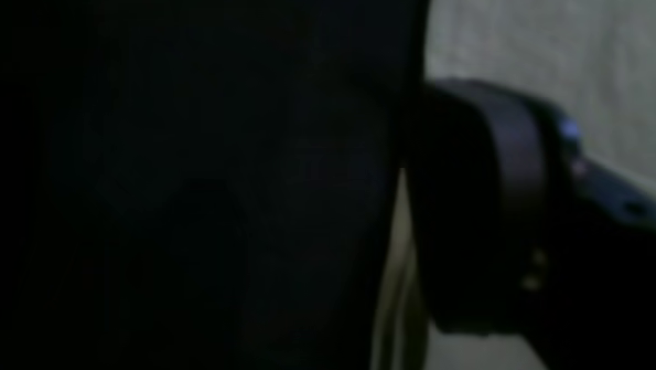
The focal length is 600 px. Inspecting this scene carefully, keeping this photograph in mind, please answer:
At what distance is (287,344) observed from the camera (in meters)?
0.171

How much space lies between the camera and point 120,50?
166 mm

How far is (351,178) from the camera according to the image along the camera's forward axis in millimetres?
178

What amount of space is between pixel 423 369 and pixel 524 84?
9.0 centimetres

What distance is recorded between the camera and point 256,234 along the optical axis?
0.561 feet

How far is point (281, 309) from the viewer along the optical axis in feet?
0.563

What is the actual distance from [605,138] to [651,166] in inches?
0.64

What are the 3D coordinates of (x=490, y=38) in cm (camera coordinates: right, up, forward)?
(4.8, 4.5, 19.0)

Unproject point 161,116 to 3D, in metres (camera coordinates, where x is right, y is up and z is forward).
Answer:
(-0.048, 0.020, 0.167)

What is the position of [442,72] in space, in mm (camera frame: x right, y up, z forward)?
(33, 34, 186)

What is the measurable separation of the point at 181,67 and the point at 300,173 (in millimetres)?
46

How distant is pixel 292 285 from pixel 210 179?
0.038 meters

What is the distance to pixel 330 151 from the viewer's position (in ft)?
0.582

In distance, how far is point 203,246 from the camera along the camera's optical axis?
0.168 m

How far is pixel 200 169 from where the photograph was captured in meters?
0.169

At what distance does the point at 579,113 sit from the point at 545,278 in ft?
0.407

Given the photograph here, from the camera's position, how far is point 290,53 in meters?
0.177

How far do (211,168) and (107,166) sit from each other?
2.9cm
